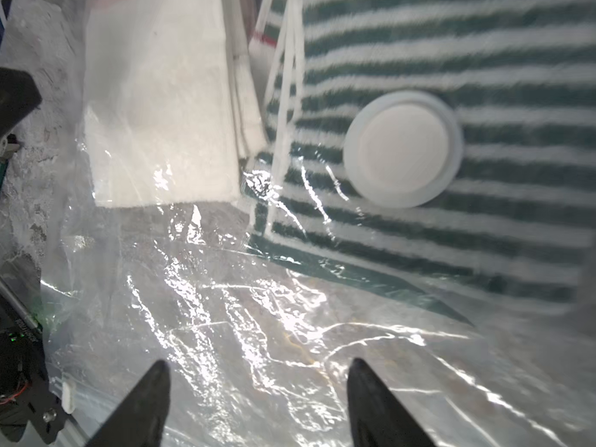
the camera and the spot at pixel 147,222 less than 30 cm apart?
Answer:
Yes
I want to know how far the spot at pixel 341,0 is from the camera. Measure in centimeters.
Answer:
15.7 cm
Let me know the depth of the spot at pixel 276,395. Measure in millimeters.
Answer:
206 mm
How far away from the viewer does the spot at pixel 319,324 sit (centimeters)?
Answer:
19.5 cm
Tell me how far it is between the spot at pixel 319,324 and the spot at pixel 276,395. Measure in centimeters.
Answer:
6.0 cm
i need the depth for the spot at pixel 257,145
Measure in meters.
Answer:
0.191 m
